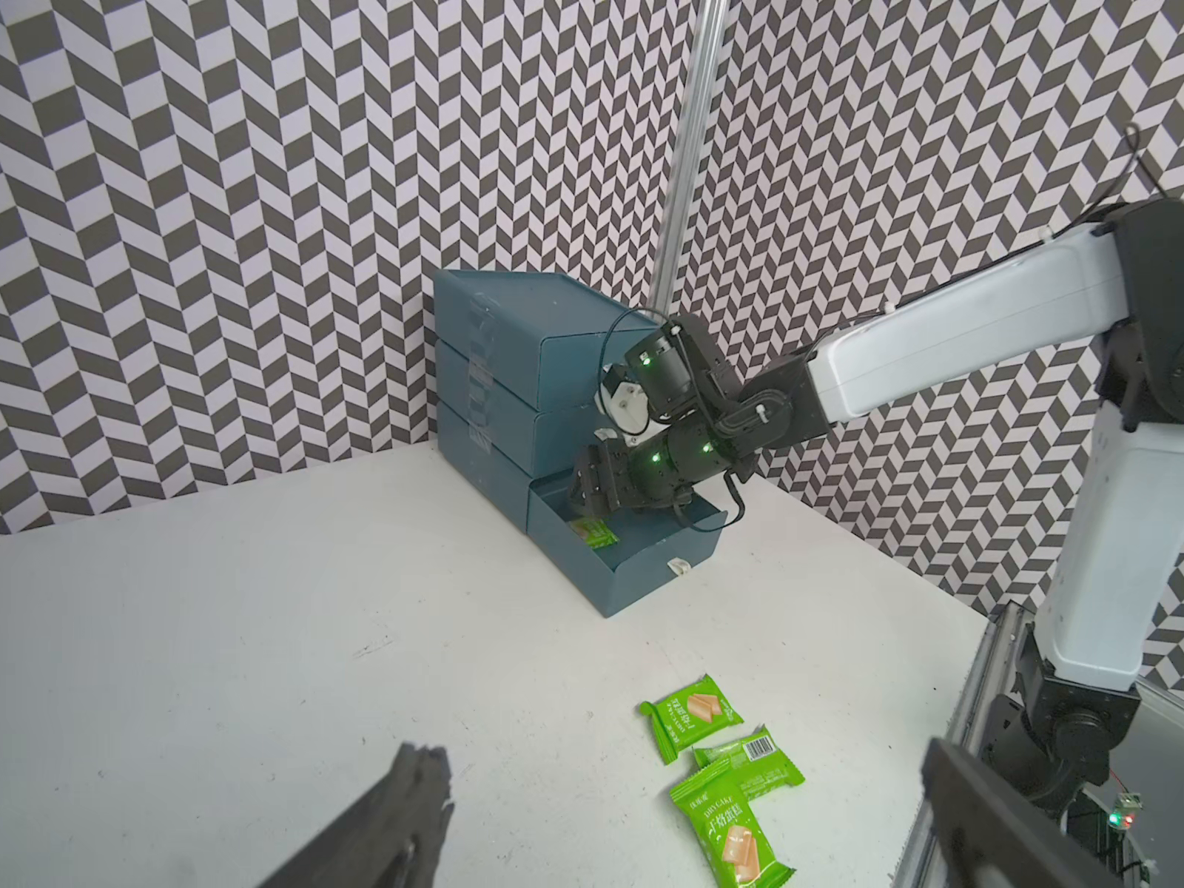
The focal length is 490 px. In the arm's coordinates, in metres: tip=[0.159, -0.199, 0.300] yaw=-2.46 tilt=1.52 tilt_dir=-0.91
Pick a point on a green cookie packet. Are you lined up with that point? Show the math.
Green cookie packet: pixel (690, 713)
Spot straight below the gripper: below the image
Offset right in the image ~ 0.091 m
Offset up in the image ~ 0.221 m
Image right, in the arm's axes = (cos(yaw), sin(yaw)) = (cos(-2.46), sin(-2.46)) = (-0.777, -0.630)
Image up, in the arm's axes = (-sin(yaw), cos(yaw)) = (0.630, -0.777)
Move = offset right * image right + offset up * image up = 0.091 * (-0.777, -0.630) + 0.221 * (0.630, -0.777) = (0.069, -0.229) m
Goal = tip + move = (0.159, -0.199) + (0.069, -0.229) = (0.228, -0.428) m
Distance to move = sqrt(0.069**2 + (-0.229)**2) = 0.239 m
Lined up (within 0.02 m)? 0.239 >= 0.02, so no
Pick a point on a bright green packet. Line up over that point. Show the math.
Bright green packet: pixel (710, 797)
Spot straight below the gripper: below the image
Offset right in the image ~ 0.101 m
Offset up in the image ~ 0.153 m
Image right, in the arm's axes = (cos(yaw), sin(yaw)) = (cos(-2.46), sin(-2.46)) = (-0.777, -0.630)
Image up, in the arm's axes = (-sin(yaw), cos(yaw)) = (0.630, -0.777)
Move = offset right * image right + offset up * image up = 0.101 * (-0.777, -0.630) + 0.153 * (0.630, -0.777) = (0.018, -0.183) m
Goal = tip + move = (0.159, -0.199) + (0.018, -0.183) = (0.177, -0.382) m
Distance to move = sqrt(0.018**2 + (-0.183)**2) = 0.184 m
Lined up before moving (within 0.02 m)? 0.184 >= 0.02, so no
